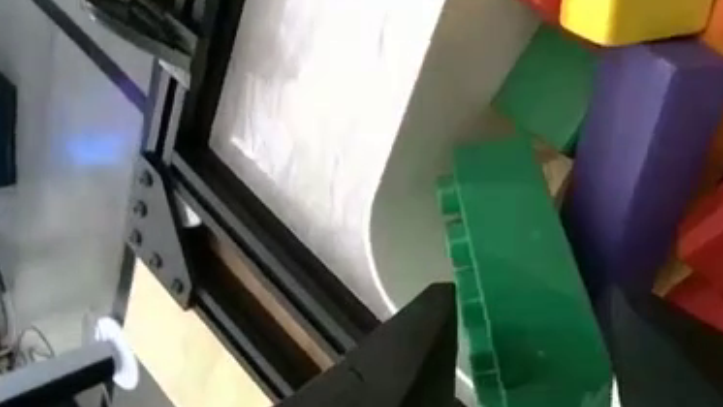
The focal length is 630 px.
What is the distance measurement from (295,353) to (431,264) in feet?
0.597

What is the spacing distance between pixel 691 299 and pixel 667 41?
5.4 centimetres

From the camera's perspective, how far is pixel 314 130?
27.6cm

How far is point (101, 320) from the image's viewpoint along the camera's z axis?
8.547ft

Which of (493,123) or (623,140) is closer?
(623,140)

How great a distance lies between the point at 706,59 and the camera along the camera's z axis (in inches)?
4.20

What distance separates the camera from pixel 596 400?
0.099 metres

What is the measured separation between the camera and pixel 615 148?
0.122 m

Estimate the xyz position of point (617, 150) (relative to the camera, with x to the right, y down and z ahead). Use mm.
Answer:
(52, -11, 122)

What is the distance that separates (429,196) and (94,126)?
2.306m

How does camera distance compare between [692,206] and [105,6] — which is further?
[105,6]

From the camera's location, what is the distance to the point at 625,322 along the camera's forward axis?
0.089 meters

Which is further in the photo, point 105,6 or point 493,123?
point 105,6

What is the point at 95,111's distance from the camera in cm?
222.0

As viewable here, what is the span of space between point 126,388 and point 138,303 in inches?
94.06

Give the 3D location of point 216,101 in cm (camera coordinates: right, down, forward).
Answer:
(-6.8, -4.9, 31.5)

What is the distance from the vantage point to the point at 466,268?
12.0 cm

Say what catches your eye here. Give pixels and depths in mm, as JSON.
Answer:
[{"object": "long green block", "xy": [522, 311], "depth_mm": 104}, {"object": "black frame rail", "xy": [202, 107], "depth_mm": 316}]
